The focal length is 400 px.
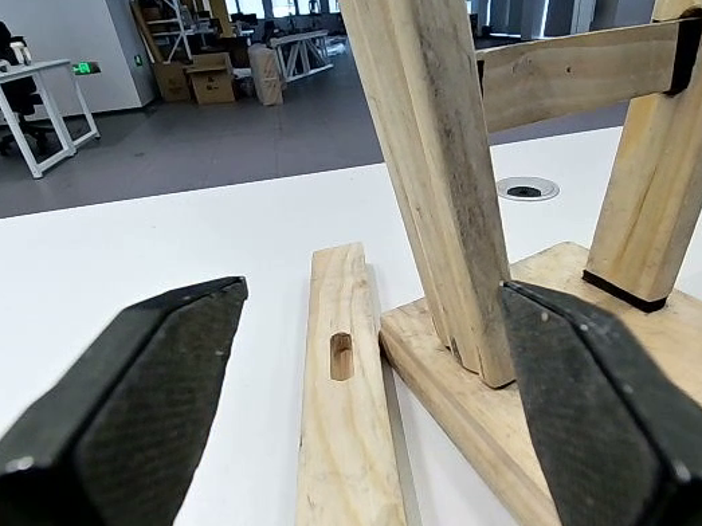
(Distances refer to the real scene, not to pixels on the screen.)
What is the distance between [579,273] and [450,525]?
0.486 ft

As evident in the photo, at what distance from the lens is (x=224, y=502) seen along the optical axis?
0.159 meters

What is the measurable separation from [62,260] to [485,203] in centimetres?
35.7

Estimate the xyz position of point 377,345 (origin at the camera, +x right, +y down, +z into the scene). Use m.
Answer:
(0.013, 0.039, 0.192)

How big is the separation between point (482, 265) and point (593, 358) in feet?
0.251

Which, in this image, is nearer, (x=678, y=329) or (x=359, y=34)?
(x=359, y=34)

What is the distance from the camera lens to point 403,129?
126 mm

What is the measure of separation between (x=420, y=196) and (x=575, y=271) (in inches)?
5.33

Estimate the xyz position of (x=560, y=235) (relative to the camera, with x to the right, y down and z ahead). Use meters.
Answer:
(0.159, -0.021, 0.298)

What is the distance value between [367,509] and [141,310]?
9.8 cm

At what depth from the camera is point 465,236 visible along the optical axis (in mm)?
127

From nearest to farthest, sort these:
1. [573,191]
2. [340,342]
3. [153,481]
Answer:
[153,481] → [340,342] → [573,191]

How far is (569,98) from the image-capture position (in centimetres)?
13.7

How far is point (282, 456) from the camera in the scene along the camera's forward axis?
6.81 inches

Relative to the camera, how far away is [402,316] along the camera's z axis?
202 mm

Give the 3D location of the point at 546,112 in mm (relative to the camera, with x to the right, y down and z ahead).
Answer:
(67, -51, 135)

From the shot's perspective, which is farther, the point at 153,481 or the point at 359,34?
the point at 359,34

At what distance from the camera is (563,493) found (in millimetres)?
66

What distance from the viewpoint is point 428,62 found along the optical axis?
4.14 inches

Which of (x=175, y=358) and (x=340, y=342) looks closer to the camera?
(x=175, y=358)

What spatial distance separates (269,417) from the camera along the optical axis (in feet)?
0.624

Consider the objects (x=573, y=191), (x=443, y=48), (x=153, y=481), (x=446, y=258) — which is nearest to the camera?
(x=153, y=481)

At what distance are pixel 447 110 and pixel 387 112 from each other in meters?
0.026
